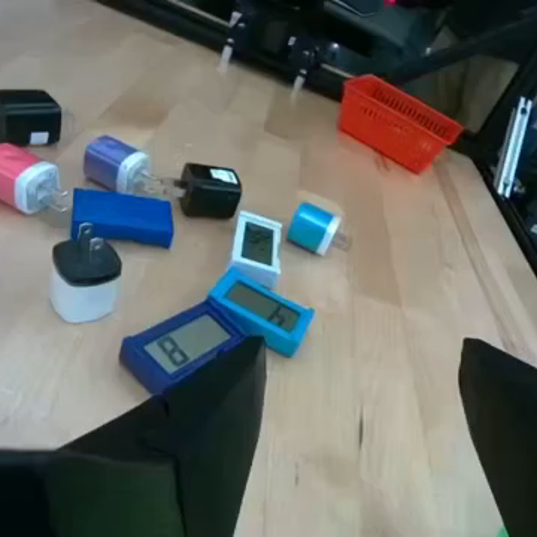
### To push the black plug cube at pixel (21, 111) off the nearer of the photo's left and right edges, which side of it do I poke, left or right?
right

### If the centre marker had to be moved to sit on the dark blue block at pixel (127, 217), should the marker go right or left?
left

### If the robot visits the black plug cube at pixel (21, 111) first and then the dark blue block at pixel (127, 217), which way does it travel between them, left or right?
right

